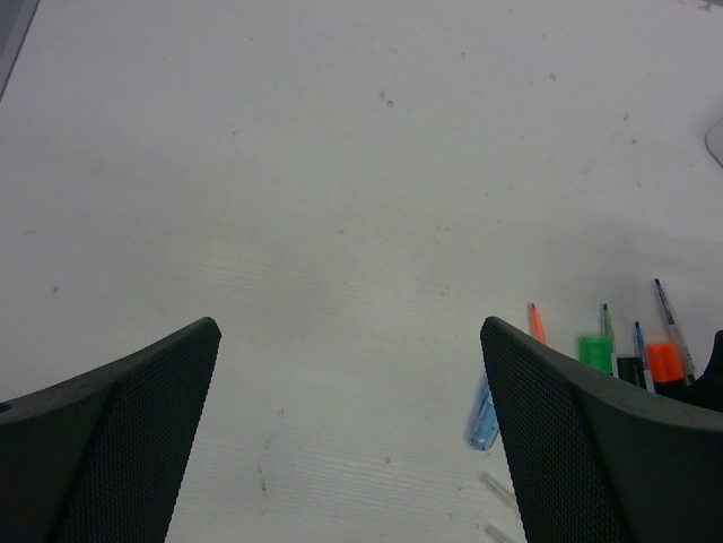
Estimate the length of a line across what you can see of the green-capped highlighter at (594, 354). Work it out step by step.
Actual span ≈ 2.7 cm
Edges: (580, 354), (611, 354)
Apparent span = 611 − 580 = 31 px
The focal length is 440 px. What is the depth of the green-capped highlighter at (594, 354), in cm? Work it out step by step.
Depth = focal length × actual span ÷ apparent span = 440 × 2.7 ÷ 31 = 38.3 cm
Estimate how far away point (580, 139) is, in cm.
44.2
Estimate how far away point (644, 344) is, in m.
0.411
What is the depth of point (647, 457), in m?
0.063
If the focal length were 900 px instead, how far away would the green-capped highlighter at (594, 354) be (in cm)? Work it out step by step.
Depth = focal length × actual span ÷ apparent span = 900 × 2.7 ÷ 31 = 78.4 cm
